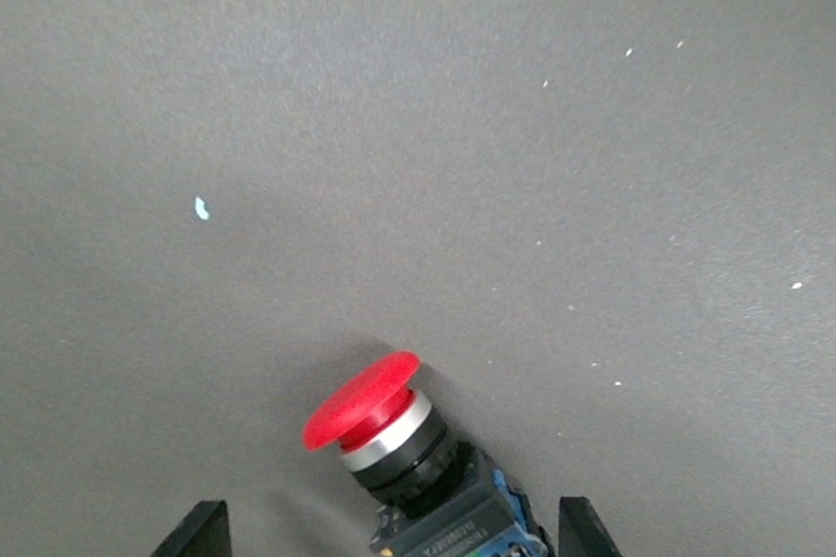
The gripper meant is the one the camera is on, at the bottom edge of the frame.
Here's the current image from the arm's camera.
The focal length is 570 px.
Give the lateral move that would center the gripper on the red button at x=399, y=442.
right 0.2 centimetres
